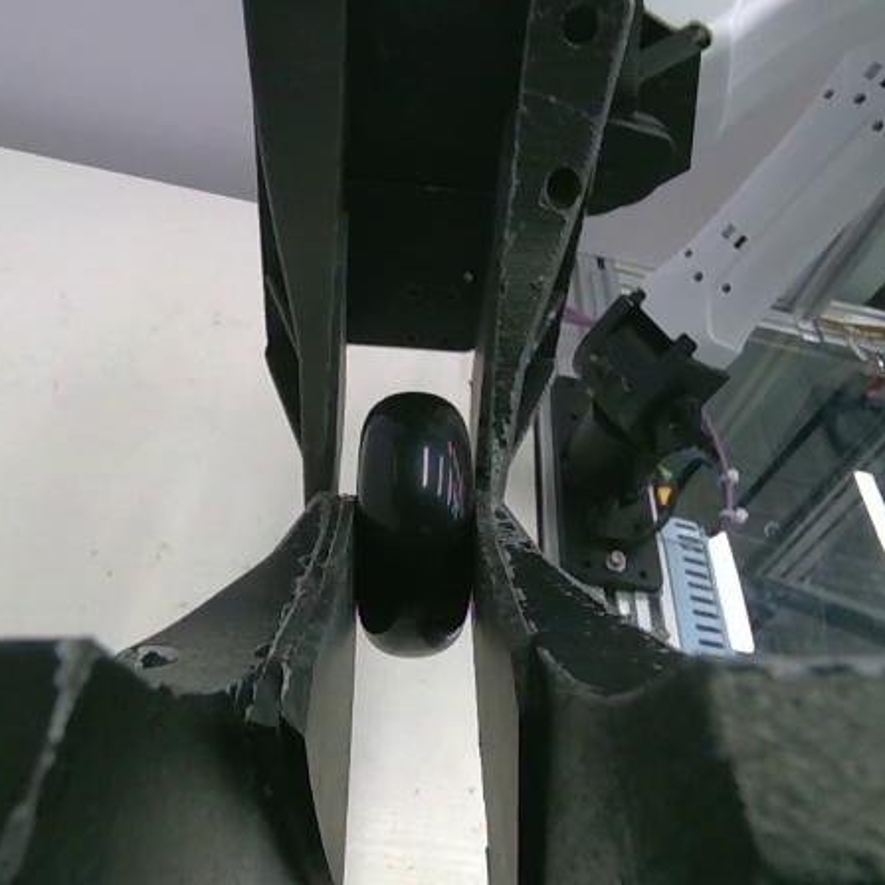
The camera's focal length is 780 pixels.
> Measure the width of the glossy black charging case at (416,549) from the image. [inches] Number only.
0.8
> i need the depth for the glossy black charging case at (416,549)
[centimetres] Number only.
12.5
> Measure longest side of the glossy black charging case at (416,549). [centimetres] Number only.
4.7
